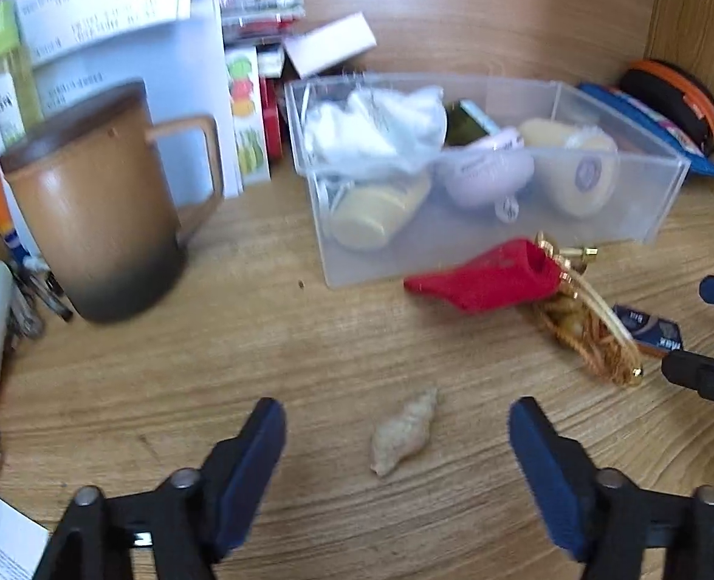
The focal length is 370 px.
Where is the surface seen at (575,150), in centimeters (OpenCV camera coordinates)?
(11.1, -7.4, 16.0)

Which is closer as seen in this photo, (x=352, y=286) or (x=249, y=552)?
(x=249, y=552)

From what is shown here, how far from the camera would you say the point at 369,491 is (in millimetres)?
123

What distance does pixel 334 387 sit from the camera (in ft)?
0.51

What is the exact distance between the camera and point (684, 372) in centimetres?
11.9

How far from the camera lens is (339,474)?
12.8cm

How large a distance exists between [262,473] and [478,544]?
0.264 ft

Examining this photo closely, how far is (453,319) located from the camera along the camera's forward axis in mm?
181

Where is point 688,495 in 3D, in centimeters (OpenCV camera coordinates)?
(14.6, 9.2, 9.8)

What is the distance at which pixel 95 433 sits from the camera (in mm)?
136

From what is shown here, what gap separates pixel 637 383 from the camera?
0.14m

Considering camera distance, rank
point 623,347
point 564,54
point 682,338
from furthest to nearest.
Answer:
point 564,54 → point 682,338 → point 623,347

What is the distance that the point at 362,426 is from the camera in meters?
0.14

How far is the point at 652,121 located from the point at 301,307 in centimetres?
42.5

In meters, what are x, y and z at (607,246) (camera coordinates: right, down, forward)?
(0.179, -0.034, 0.224)

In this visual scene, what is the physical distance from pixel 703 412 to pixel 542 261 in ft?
0.42

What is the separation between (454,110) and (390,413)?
0.23 m

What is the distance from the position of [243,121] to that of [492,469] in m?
0.27

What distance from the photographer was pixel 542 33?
337mm

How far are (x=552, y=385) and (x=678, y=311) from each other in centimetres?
12.6

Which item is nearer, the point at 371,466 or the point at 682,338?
the point at 371,466

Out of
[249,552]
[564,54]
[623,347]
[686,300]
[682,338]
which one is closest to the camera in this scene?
[249,552]

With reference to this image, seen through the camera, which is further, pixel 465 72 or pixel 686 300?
pixel 465 72
